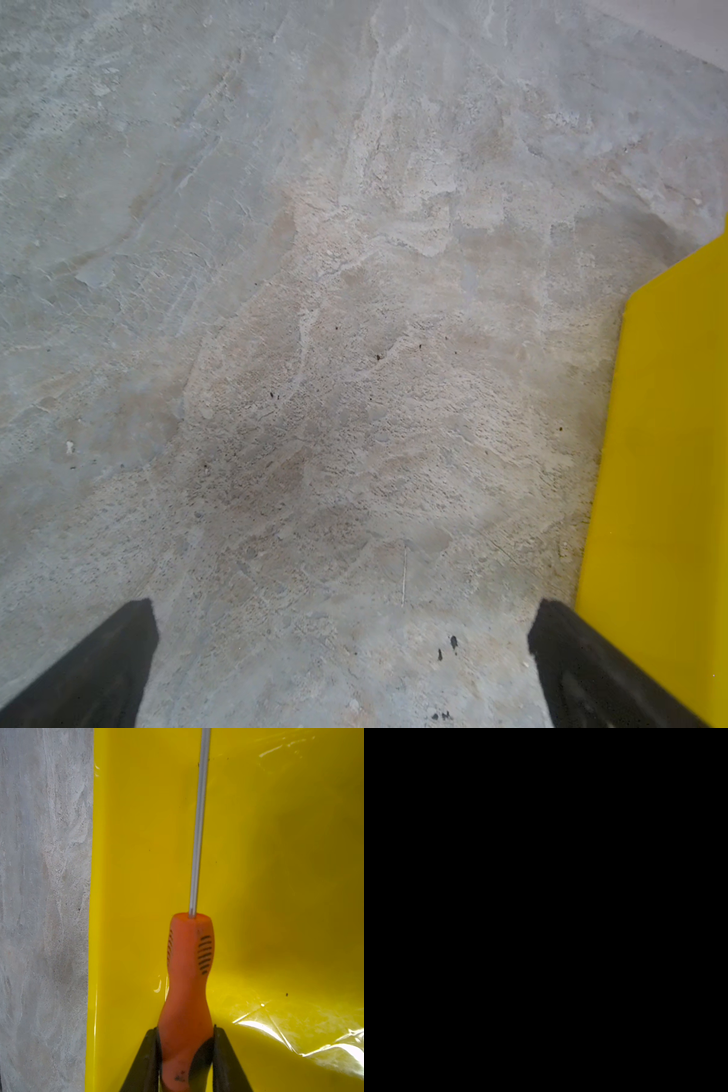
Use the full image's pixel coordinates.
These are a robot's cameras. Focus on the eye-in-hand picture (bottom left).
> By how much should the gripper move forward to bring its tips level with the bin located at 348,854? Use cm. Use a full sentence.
Only counting the approach direction, the bin located at 348,854 is forward of the fingertip plane by 5.2 centimeters.
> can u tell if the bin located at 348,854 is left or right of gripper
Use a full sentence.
With the gripper as reference, the bin located at 348,854 sits to the right.
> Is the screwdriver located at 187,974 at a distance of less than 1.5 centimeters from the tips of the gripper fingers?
No
